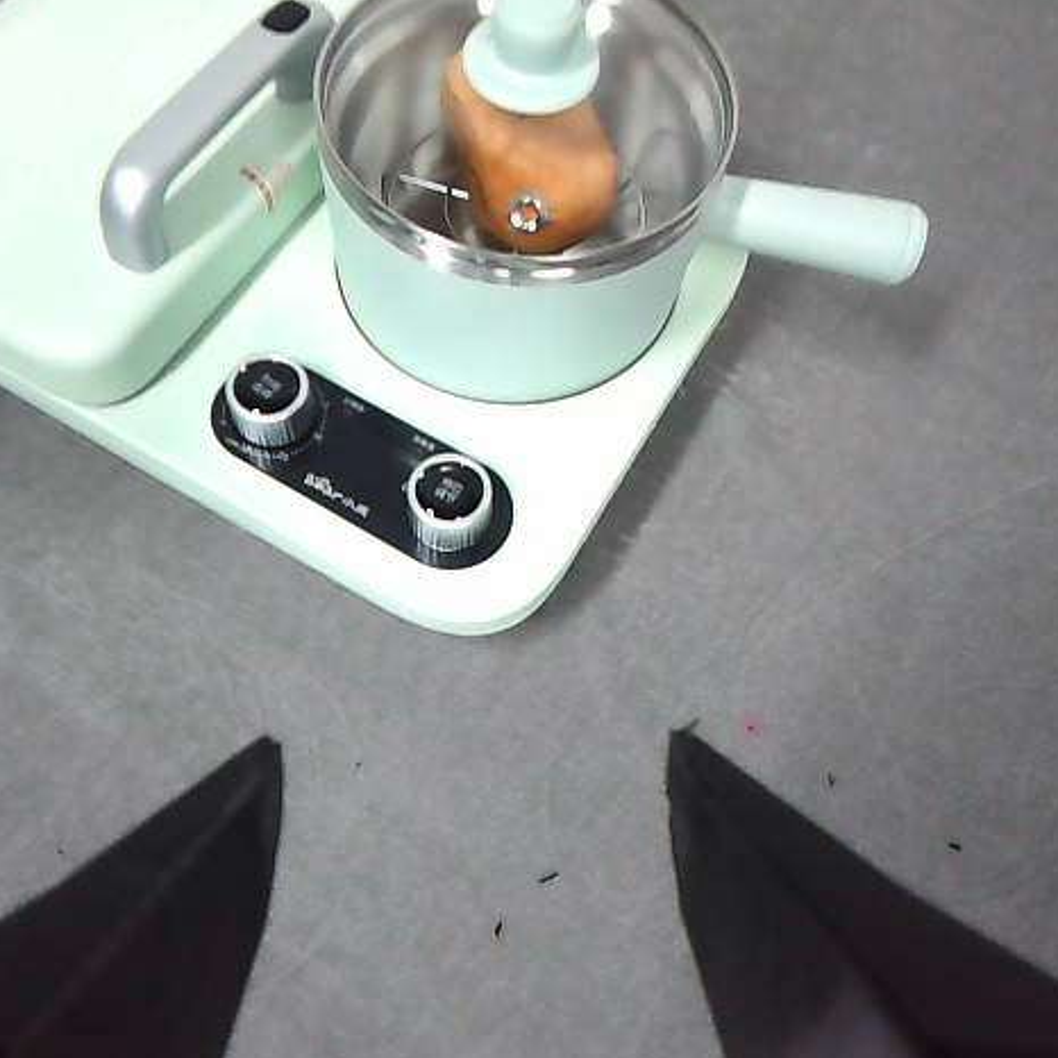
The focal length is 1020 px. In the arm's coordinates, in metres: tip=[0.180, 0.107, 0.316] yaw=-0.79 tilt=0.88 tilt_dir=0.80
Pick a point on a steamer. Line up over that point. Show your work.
Steamer: pixel (509, 325)
Spot straight below the gripper: (477, 988)
Gap right in the picture ~ 0.010 m
Gap up in the picture ~ 0.214 m
Picture right, in the arm's axes = (cos(yaw), sin(yaw)) = (cos(-0.79), sin(-0.79)) = (0.704, -0.710)
Picture up, in the arm's axes = (-sin(yaw), cos(yaw)) = (0.710, 0.704)
Move = gap right * picture right + gap up * picture up = 0.010 * (0.704, -0.710) + 0.214 * (0.710, 0.704) = (0.159, 0.144) m
Target = tip + move = (0.180, 0.107) + (0.159, 0.144) = (0.339, 0.251) m
Distance to move = sqrt(0.159**2 + 0.144**2) = 0.215 m
Lined up to begin with (within 0.02 m)? 0.215 >= 0.02, so no
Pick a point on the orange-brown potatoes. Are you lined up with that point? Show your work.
Orange-brown potatoes: pixel (530, 160)
Spot straight below the gripper: (477, 988)
Gap right in the picture ~ 0.017 m
Gap up in the picture ~ 0.269 m
Picture right, in the arm's axes = (cos(yaw), sin(yaw)) = (cos(-0.79), sin(-0.79)) = (0.704, -0.710)
Picture up, in the arm's axes = (-sin(yaw), cos(yaw)) = (0.710, 0.704)
Move = gap right * picture right + gap up * picture up = 0.017 * (0.704, -0.710) + 0.269 * (0.710, 0.704) = (0.203, 0.177) m
Target = tip + move = (0.180, 0.107) + (0.203, 0.177) = (0.383, 0.284) m
Distance to move = sqrt(0.203**2 + 0.177**2) = 0.269 m
Lined up (within 0.02 m)? 0.269 >= 0.02, so no
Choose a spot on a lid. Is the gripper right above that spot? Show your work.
Lid: pixel (636, 96)
Spot straight below the gripper: (477, 988)
Gap right in the picture ~ 0.062 m
Gap up in the picture ~ 0.321 m
Picture right, in the arm's axes = (cos(yaw), sin(yaw)) = (cos(-0.79), sin(-0.79)) = (0.704, -0.710)
Picture up, in the arm's axes = (-sin(yaw), cos(yaw)) = (0.710, 0.704)
Move = gap right * picture right + gap up * picture up = 0.062 * (0.704, -0.710) + 0.321 * (0.710, 0.704) = (0.272, 0.182) m
Target = tip + move = (0.180, 0.107) + (0.272, 0.182) = (0.452, 0.289) m
Distance to move = sqrt(0.272**2 + 0.182**2) = 0.327 m
Lined up (within 0.02 m)? 0.327 >= 0.02, so no
